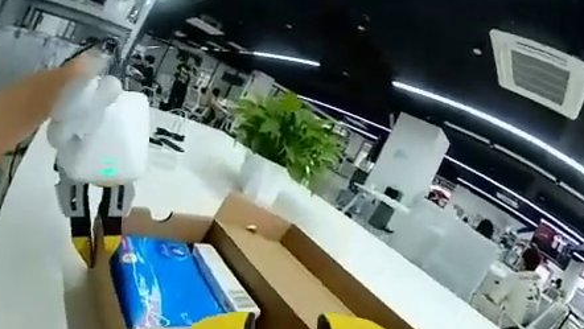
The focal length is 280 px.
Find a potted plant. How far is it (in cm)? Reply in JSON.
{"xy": [291, 142], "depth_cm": 75.6}
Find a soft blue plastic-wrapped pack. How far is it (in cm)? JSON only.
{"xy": [159, 283], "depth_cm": 23.3}
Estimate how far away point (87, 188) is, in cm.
21.2
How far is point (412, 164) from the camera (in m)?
4.89
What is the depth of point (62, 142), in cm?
14.5
